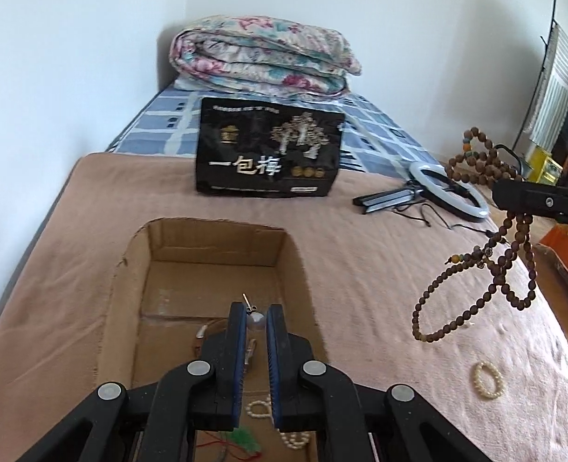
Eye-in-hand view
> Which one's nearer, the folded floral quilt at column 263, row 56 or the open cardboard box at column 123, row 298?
the open cardboard box
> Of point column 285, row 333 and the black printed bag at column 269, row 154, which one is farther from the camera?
the black printed bag at column 269, row 154
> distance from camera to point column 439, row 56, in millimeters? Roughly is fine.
1382 mm
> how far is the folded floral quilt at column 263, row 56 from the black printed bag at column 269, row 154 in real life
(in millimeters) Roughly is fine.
728 mm
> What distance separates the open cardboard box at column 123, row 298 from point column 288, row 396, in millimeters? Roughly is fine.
215 mm
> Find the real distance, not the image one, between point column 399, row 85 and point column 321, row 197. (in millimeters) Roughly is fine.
1455 mm
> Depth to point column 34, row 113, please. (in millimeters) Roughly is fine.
264 mm
